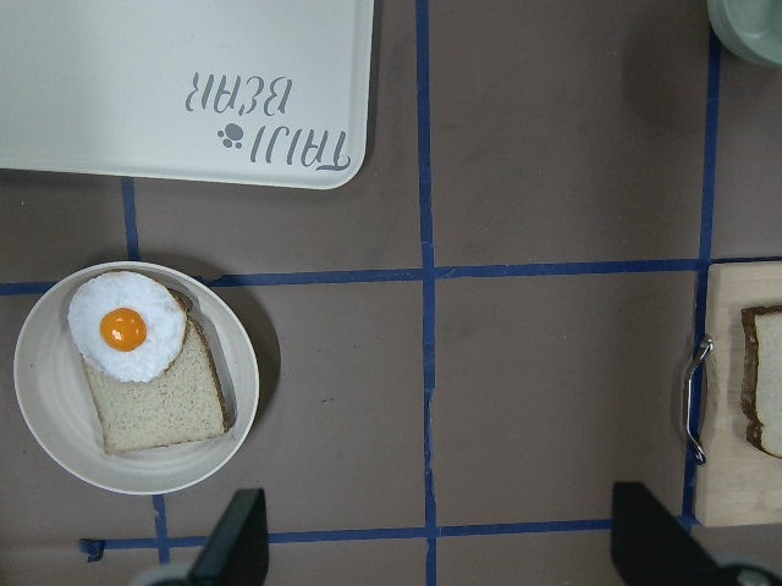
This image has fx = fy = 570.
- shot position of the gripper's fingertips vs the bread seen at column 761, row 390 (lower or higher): lower
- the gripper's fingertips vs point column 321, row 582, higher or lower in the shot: higher
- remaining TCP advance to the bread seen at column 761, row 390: 30.6 centimetres
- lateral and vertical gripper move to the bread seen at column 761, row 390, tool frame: right by 29.3 centimetres / down by 5.7 centimetres
